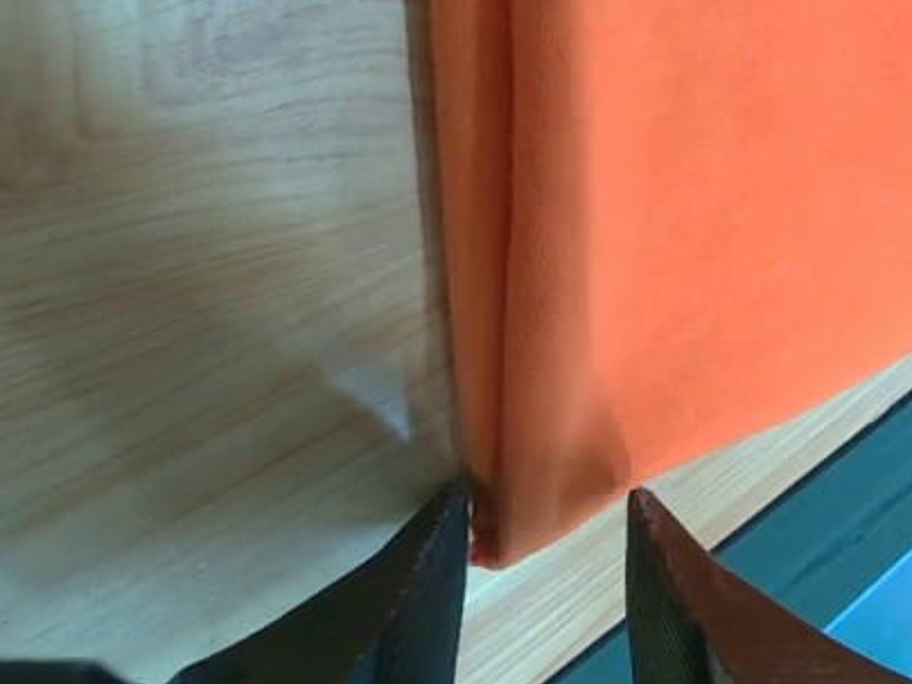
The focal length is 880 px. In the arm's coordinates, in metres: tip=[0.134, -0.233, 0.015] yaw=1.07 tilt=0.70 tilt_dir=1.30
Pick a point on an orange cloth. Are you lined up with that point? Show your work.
Orange cloth: at (773, 102)
Going straight down, the gripper lands at: (543, 513)
Gap right in the picture ≈ 0.045 m
Gap up in the picture ≈ 0.060 m
Picture right, in the arm's axes = (cos(yaw), sin(yaw)) = (cos(1.07), sin(1.07)) = (0.480, 0.877)
Picture up, in the arm's axes = (-sin(yaw), cos(yaw)) = (-0.877, 0.480)
Move = gap right × picture right + gap up × picture up = 0.045 × (0.480, 0.877) + 0.060 × (-0.877, 0.480) = (-0.031, 0.068) m
Target = tip + move = (0.134, -0.233) + (-0.031, 0.068) = (0.103, -0.165) m
Distance to move = √((-0.031)² + 0.068²) = 0.075 m
Lined up (within 0.02 m)? 0.075 ≥ 0.02, so no
